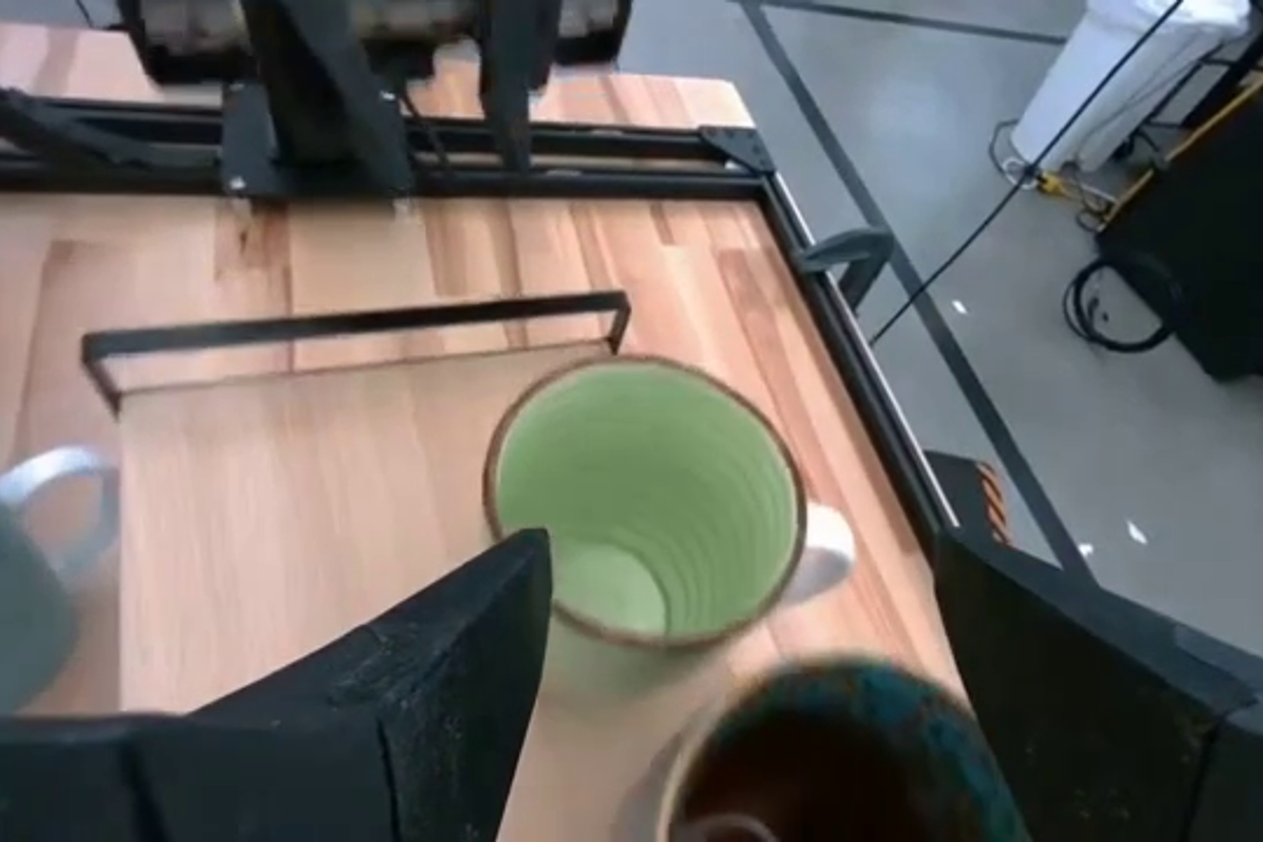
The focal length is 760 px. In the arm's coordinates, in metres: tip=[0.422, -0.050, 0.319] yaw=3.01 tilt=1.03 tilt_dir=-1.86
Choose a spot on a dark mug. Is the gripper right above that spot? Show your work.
Dark mug: pixel (829, 754)
Where the gripper would land: (575, 810)
Offset right in the picture: about 0.060 m
Offset up in the picture: about 0.004 m
Picture right, in the arm's axes = (cos(yaw), sin(yaw)) = (cos(3.01), sin(3.01)) = (-0.991, 0.131)
Picture up, in the arm's axes = (-sin(yaw), cos(yaw)) = (-0.131, -0.991)
Move = offset right * picture right + offset up * picture up = 0.060 * (-0.991, 0.131) + 0.004 * (-0.131, -0.991) = (-0.060, 0.004) m
Target = tip + move = (0.422, -0.050) + (-0.060, 0.004) = (0.362, -0.046) m
Length of the move = sqrt((-0.060)^2 + 0.004^2) = 0.060 m
Lined up (within 0.02 m)? 0.060 >= 0.02, so no
